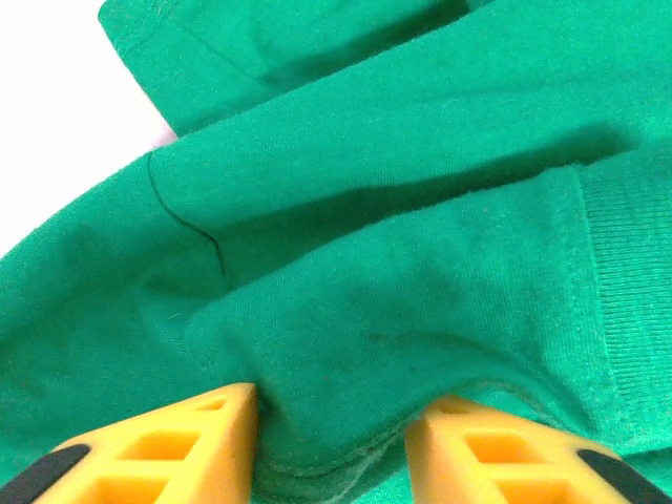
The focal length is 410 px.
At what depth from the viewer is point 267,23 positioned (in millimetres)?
140

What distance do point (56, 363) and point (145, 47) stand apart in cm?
11.5

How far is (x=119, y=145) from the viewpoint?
0.545 feet

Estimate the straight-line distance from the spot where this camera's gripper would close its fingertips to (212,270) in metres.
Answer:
0.06

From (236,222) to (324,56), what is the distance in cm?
6.5

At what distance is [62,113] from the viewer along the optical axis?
168mm

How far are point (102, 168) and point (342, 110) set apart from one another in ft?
0.38

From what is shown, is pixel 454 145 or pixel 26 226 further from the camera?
pixel 26 226

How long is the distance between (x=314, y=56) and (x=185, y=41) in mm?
51

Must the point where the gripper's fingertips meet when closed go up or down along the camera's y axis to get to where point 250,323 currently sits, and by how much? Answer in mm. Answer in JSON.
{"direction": "up", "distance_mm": 20}

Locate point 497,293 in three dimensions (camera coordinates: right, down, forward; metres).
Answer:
(0.031, 0.007, 0.077)

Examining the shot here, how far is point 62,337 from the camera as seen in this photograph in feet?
0.42

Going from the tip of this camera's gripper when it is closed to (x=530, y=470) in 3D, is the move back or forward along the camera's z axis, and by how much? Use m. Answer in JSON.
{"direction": "back", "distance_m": 0.035}

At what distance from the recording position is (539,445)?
0.07m

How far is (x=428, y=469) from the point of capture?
0.07 m

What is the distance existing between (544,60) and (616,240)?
4.8cm

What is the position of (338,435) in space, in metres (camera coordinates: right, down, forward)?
(0.002, 0.033, 0.076)

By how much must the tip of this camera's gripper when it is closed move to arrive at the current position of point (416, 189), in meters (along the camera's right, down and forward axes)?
(0.020, -0.050, 0.006)

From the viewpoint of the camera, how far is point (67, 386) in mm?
129

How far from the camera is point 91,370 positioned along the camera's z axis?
0.13 m

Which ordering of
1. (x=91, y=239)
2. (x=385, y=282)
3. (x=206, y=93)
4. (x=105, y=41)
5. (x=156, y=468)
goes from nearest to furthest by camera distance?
1. (x=156, y=468)
2. (x=385, y=282)
3. (x=91, y=239)
4. (x=206, y=93)
5. (x=105, y=41)

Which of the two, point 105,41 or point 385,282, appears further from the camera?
point 105,41

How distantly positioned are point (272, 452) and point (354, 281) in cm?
3.7

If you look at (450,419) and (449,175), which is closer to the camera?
(450,419)

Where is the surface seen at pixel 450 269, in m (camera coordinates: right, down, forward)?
(0.023, 0.003, 0.079)

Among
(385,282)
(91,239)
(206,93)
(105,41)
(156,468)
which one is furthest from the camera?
(105,41)

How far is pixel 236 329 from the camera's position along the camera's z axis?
0.09 m
